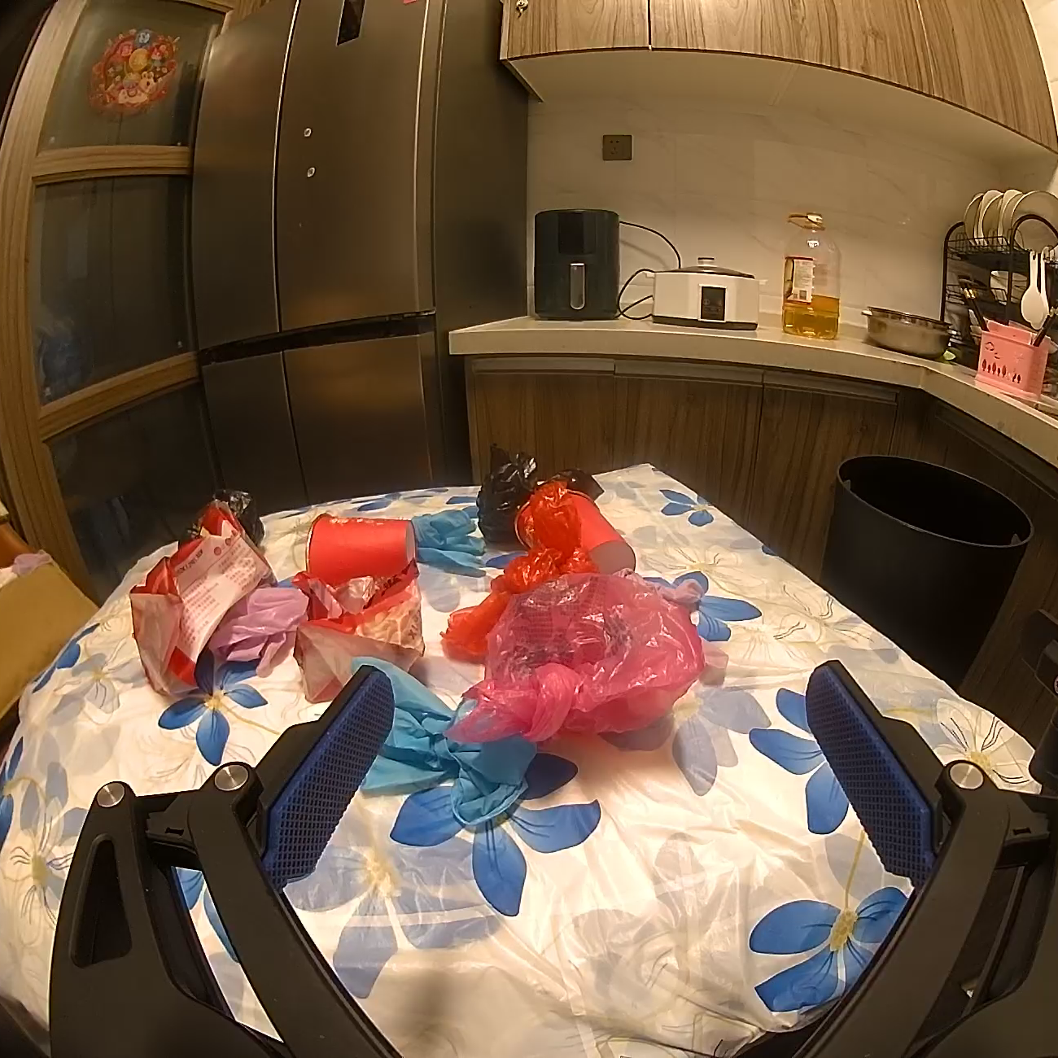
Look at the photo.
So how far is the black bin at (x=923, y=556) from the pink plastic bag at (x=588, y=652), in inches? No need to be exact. roughly 12 inches
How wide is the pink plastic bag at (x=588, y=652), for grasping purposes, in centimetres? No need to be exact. roughly 11 centimetres
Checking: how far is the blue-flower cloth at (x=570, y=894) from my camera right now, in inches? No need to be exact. roughly 7 inches
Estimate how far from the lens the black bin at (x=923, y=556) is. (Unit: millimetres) roughly 360 millimetres
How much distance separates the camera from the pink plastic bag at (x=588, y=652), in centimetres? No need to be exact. roughly 25 centimetres
